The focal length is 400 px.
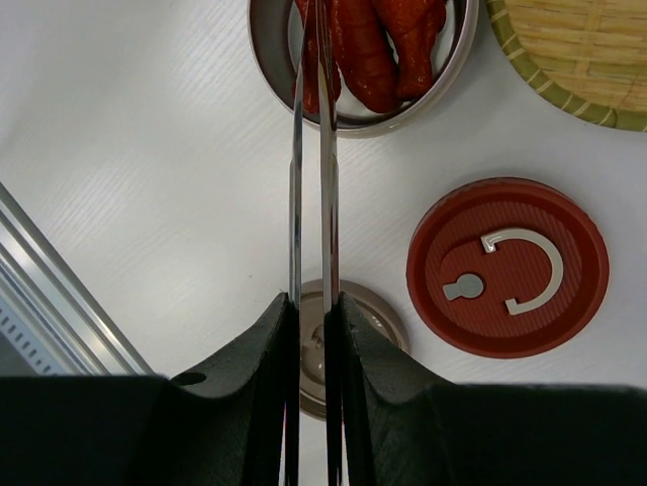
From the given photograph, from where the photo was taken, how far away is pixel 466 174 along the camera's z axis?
24.5 centimetres

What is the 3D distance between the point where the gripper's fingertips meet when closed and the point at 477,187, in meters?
0.14

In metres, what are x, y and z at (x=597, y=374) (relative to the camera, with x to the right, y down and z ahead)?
(0.182, 0.084, 0.259)

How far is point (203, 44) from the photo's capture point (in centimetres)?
26.7

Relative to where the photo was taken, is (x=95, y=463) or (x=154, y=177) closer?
(x=95, y=463)

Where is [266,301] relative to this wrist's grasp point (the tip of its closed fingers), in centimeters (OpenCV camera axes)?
(-4.2, 2.4, 16.8)

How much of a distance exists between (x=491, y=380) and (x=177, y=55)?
320 mm

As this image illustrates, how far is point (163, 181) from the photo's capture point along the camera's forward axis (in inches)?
12.22

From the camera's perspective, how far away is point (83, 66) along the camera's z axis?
299 mm

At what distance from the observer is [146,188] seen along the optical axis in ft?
1.04

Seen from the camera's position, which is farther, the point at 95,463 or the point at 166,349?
the point at 166,349

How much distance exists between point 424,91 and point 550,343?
0.17m

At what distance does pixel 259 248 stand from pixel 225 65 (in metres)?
0.13

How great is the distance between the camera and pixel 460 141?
240 mm

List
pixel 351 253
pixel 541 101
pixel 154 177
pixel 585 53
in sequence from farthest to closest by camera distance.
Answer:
pixel 154 177, pixel 351 253, pixel 541 101, pixel 585 53

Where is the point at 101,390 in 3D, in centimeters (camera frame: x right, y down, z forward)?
(-1.9, 1.2, 3.4)

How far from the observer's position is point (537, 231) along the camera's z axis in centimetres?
23.1

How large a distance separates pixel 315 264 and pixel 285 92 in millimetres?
126

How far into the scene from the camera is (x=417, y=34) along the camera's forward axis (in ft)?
0.67

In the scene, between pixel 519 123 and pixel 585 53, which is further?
pixel 519 123

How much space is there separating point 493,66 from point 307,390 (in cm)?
26.7

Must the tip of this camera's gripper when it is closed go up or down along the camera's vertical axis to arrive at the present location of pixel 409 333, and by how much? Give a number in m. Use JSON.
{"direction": "down", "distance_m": 0.043}

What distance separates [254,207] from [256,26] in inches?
4.90

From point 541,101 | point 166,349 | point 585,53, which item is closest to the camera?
point 585,53

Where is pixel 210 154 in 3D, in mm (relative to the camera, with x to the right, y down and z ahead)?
(-83, -68, 291)

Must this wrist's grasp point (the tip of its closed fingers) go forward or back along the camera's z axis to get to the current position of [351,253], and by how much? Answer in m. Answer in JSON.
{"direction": "forward", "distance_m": 0.135}

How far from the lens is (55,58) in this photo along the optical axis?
0.30 metres
